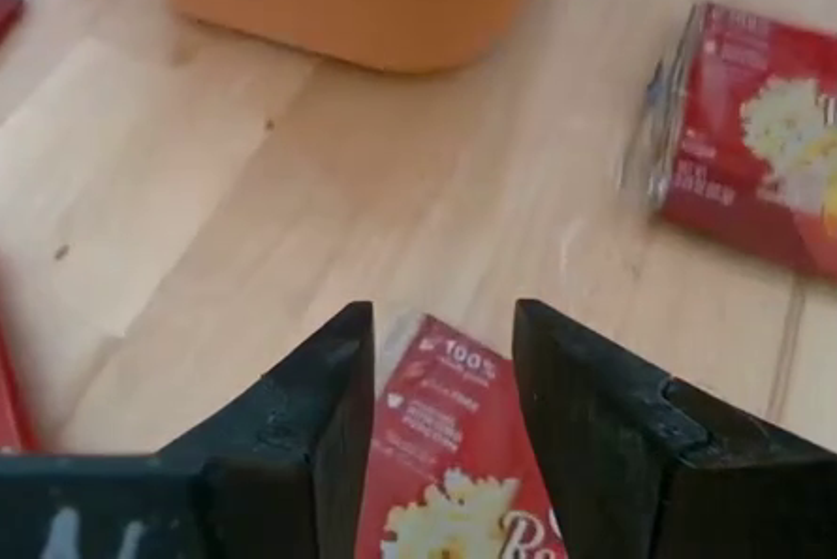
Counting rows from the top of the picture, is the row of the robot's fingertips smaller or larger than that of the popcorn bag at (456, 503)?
The row number is smaller for the robot's fingertips.
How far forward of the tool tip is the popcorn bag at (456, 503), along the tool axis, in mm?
Around 28mm to go.
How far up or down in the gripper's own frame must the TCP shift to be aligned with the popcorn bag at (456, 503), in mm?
Move the gripper 67mm down.
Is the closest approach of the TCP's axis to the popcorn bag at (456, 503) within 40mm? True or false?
False.
